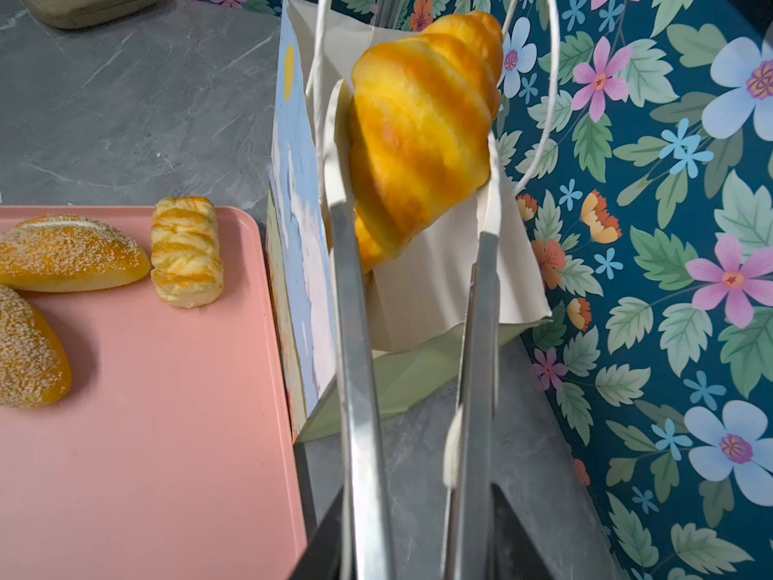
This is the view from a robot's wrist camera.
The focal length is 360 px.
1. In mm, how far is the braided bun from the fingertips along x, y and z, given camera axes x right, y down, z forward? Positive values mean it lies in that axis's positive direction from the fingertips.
(-223, -94, 251)
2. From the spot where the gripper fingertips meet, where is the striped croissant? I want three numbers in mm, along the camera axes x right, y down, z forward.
(2, -98, 18)
